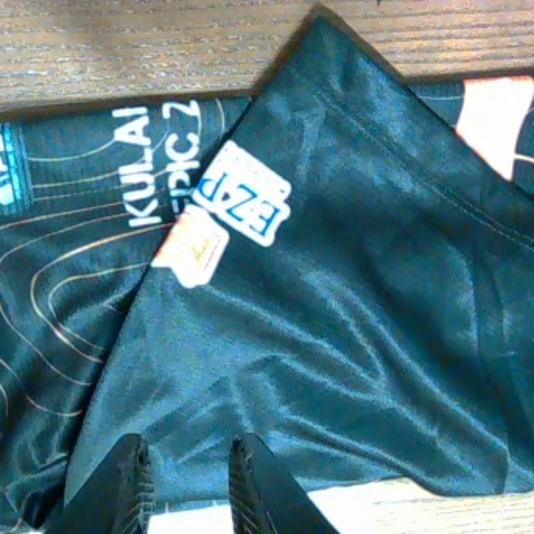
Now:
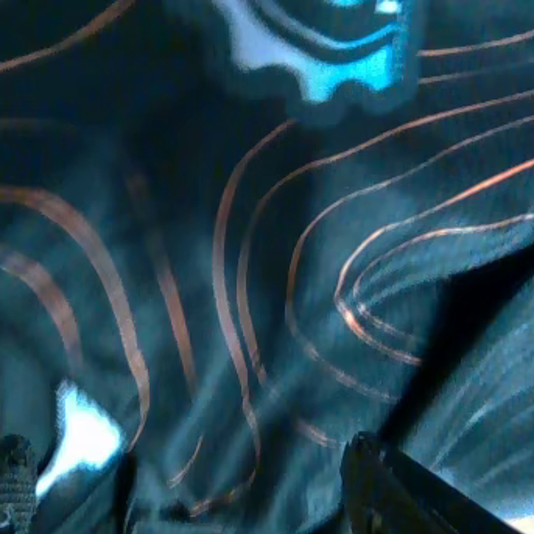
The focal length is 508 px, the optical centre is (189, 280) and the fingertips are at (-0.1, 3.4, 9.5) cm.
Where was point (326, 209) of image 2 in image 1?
out of view
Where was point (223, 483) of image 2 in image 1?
out of view
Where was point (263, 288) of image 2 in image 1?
out of view
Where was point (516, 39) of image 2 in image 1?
[99, 178]
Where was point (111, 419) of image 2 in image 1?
out of view
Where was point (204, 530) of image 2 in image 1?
out of view
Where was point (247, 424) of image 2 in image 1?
[0, 391]
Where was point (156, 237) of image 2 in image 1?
out of view
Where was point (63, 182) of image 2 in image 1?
out of view
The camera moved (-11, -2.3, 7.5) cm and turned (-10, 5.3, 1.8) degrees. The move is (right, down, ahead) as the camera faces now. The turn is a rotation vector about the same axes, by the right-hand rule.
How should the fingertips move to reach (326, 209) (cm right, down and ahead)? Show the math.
Match in image 1: out of view, so can't triangulate
Depth by eye ≈ 9.6 cm
Right of the camera = (x - centre x) × depth / focal length = (326 - 189) × 9.6 / 508 = 2.6 cm
Down from the camera = (y - centre y) × depth / focal length = (209 - 280) × 9.6 / 508 = -1.3 cm
From the fingertips = (right, down, depth) - fingertips = (2.6, -1.3, 9.6) - (-0.1, 3.4, 9.5) = (2.7, -4.7, 0.1) cm
Between the fingers? no
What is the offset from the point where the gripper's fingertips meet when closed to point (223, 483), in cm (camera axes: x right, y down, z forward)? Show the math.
Match in image 1: out of view, so can't triangulate
Depth by eye ≈ 12.9 cm
Right of the camera = (x - centre x) × depth / focal length = (223 - 189) × 12.9 / 508 = 0.9 cm
Down from the camera = (y - centre y) × depth / focal length = (483 - 280) × 12.9 / 508 = 5.2 cm
From the fingertips = (right, down, depth) - fingertips = (0.9, 5.2, 12.9) - (-0.1, 3.4, 9.5) = (1.0, 1.8, 3.4) cm
Between the fingers? no
